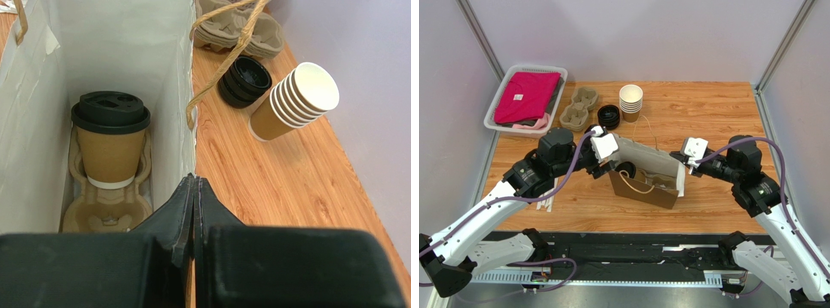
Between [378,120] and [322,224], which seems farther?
[378,120]

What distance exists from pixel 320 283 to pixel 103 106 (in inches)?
11.23

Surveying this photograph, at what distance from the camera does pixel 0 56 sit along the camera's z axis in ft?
1.306

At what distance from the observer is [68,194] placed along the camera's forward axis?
1.097 feet

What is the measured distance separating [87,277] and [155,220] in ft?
0.192

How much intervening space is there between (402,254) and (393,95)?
342 mm

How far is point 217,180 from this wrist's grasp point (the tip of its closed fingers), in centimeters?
33.8

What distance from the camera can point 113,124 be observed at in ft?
0.944

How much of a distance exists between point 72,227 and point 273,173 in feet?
1.225

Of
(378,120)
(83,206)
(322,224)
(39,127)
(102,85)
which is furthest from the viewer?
(378,120)

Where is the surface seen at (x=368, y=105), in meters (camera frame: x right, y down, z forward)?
(0.350, -0.105, 0.605)

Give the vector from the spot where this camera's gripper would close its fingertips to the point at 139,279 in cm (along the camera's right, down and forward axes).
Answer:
(0.0, -0.2, -11.7)

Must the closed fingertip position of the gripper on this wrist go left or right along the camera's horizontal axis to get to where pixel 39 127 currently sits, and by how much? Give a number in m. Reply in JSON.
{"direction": "left", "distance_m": 0.130}

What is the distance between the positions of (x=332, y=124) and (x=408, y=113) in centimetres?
15.8

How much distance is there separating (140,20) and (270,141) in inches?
15.38

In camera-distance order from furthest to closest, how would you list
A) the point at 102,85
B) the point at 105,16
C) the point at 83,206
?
1. the point at 83,206
2. the point at 102,85
3. the point at 105,16

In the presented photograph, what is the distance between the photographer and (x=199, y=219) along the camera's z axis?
90 mm

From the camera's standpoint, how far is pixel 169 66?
28.4 cm

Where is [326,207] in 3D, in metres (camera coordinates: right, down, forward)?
(0.246, 0.110, 0.573)

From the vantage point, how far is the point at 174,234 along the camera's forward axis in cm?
7.7

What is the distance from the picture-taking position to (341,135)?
66.9cm

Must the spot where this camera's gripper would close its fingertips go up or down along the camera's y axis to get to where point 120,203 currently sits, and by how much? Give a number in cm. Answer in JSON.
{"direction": "down", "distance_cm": 4.5}

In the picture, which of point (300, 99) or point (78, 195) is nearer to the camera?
point (78, 195)

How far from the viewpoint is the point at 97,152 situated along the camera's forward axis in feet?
0.992

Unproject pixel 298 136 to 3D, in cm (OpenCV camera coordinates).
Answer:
(20.6, -3.9, 61.9)

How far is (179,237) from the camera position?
0.073 meters
